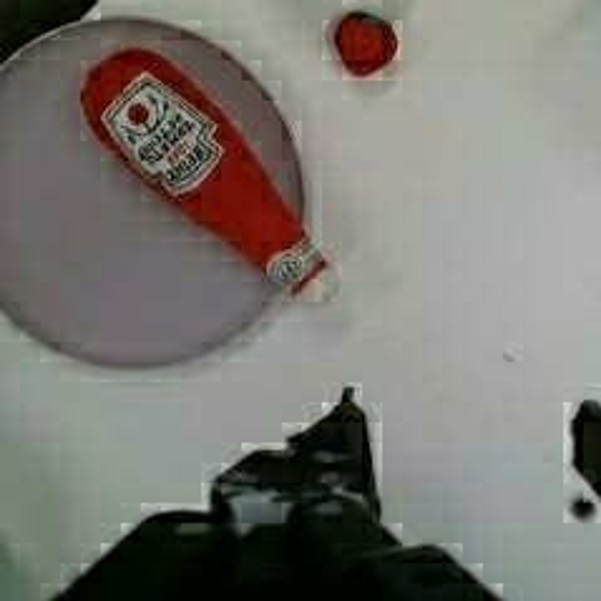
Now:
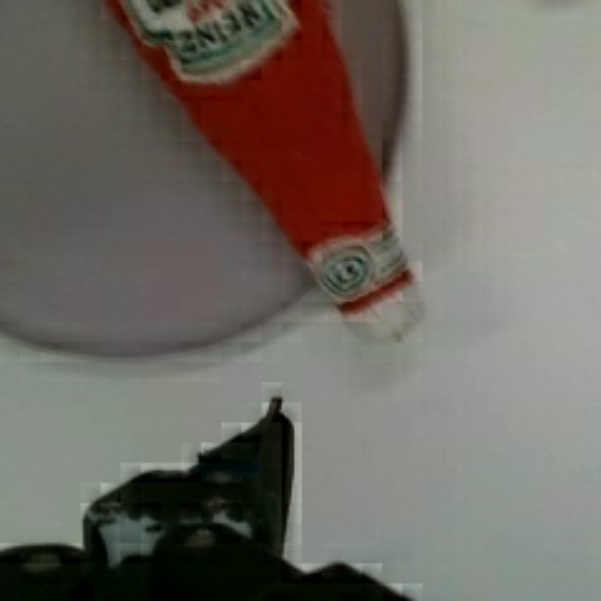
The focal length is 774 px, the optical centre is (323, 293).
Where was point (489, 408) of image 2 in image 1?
[465, 334]
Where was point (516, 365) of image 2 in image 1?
[475, 307]
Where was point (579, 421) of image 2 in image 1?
[515, 327]
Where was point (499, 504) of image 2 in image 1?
[483, 383]
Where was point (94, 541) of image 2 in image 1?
on the gripper
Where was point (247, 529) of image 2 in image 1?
on the gripper
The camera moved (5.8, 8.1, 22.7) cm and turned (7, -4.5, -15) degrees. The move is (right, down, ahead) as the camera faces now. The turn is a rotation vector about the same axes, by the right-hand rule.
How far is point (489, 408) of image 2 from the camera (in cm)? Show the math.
In image 1: (465, 334)
Lens distortion: small
With the camera's turn undone = (465, 334) rotated by (-7, 4.5, 15) degrees = (503, 475)
Shift in y = 475 - 408 = 67 px
Pixels from centre = 475 - 293 = 182 px
Depth = (focal length * move down - pixels from centre * move ahead) / shift = (774 * 8.1 - 182 * 22.7) / 67 = (6269.4 - 4131.4) / 67 = 2138 / 67 = 31.9 cm
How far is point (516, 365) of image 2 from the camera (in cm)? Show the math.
In image 1: (475, 307)
Lens distortion: small
With the camera's turn undone = (475, 307) rotated by (-7, 4.5, 15) degrees = (519, 451)
Shift in y = 451 - 365 = 86 px
Pixels from centre = 451 - 293 = 158 px
Depth = (focal length * move down - pixels from centre * move ahead) / shift = (774 * 8.1 - 158 * 22.7) / 86 = (6269.4 - 3586.6) / 86 = 2682.8 / 86 = 31.2 cm
